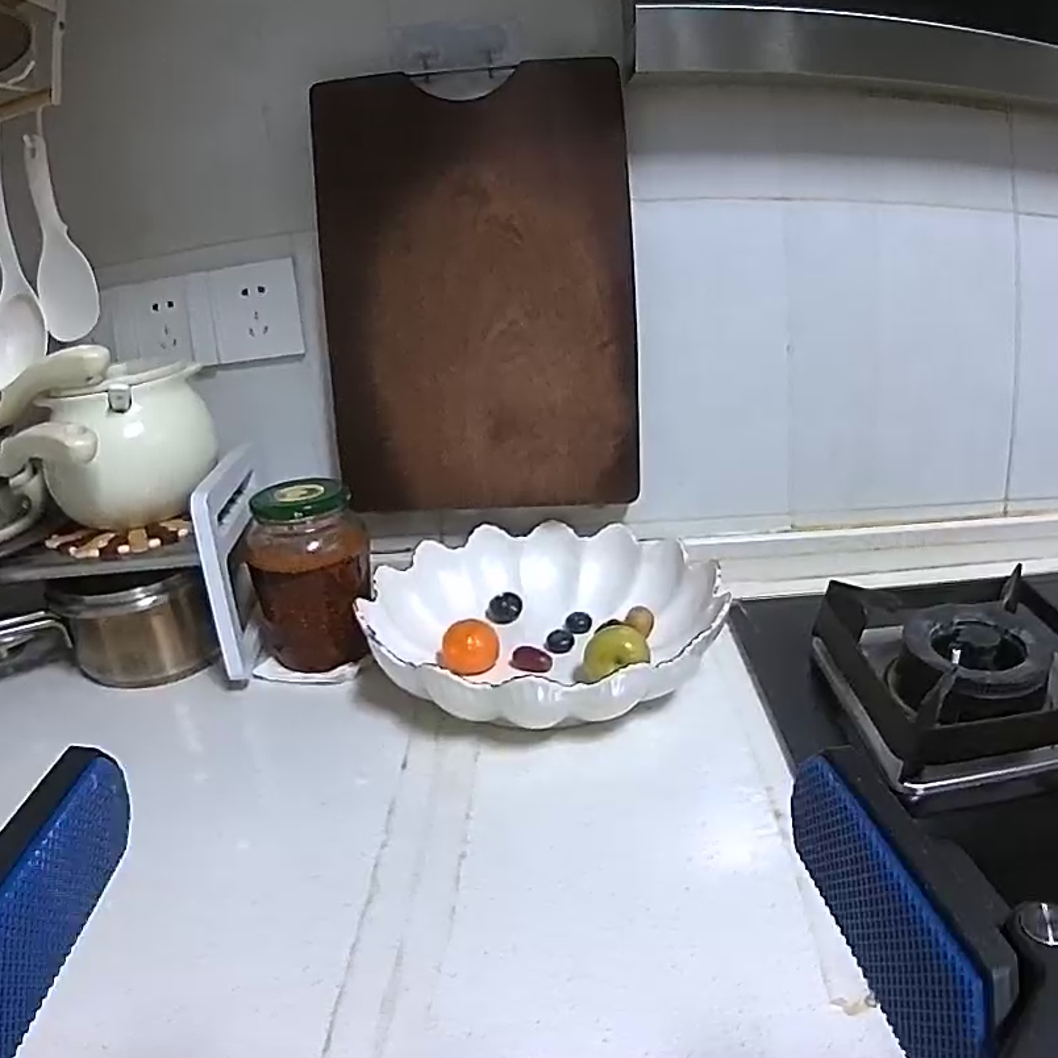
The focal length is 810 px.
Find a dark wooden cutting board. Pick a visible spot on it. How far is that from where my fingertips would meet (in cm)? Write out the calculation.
Where the fingertips would meet: at (457, 732), depth ≈ 13.1 cm
Dark wooden cutting board: at (477, 287), depth ≈ 67.1 cm
Ahead = object depth - fingertip depth = 67.1 - 13.1 = 54.0 cm
Right of the fingertips ≈ 1.5 cm
Down from the fingertips ≈ -23.4 cm
Straight-line distance = √(ahead² + right² + down²) = √(54.0² + 1.5² + (-23.4)²) = 58.9 cm
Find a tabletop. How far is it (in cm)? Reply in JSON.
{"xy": [233, 853], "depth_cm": 45.4}
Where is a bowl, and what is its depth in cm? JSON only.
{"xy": [545, 629], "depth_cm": 68.7}
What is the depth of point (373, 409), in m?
0.71
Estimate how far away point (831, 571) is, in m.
0.74
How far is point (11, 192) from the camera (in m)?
0.61
